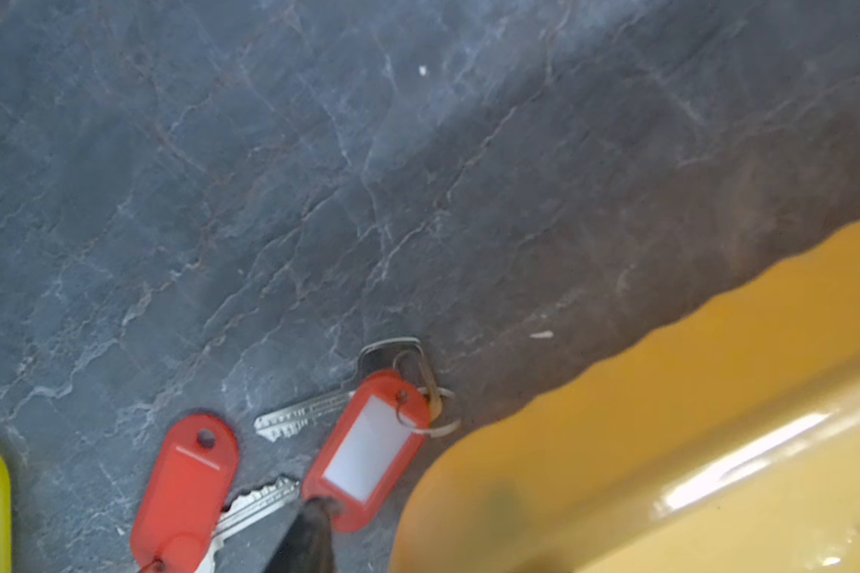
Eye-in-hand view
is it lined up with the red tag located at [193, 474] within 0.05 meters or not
No
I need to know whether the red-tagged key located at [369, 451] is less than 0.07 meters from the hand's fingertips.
Yes
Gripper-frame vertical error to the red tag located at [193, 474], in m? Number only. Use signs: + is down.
0.035
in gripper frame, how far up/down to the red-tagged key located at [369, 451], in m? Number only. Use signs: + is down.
0.026
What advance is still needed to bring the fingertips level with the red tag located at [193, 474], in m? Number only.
0.037
